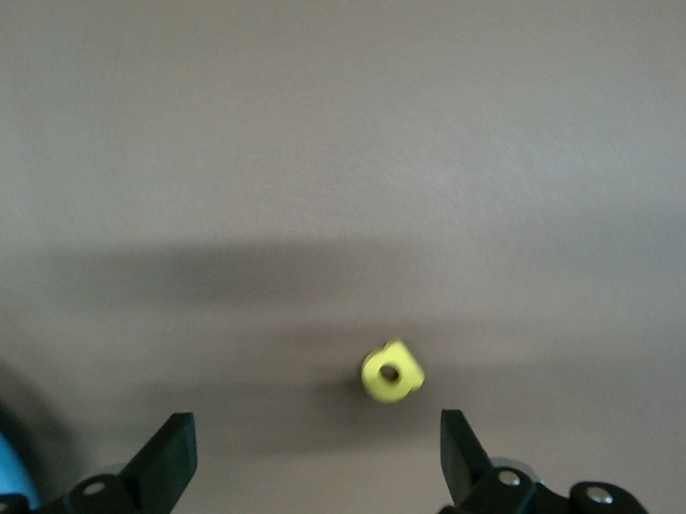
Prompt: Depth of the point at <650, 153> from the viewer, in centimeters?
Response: Around 18.9 cm.

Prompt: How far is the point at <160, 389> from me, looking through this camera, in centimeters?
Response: I'd say 20.6 cm.

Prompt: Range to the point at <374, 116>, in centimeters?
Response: 19.0 cm.

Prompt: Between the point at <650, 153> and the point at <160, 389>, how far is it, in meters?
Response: I get 0.259 m.

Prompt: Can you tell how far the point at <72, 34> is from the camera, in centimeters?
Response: The depth is 18.9 cm.

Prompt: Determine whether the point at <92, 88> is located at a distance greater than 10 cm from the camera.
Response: Yes.

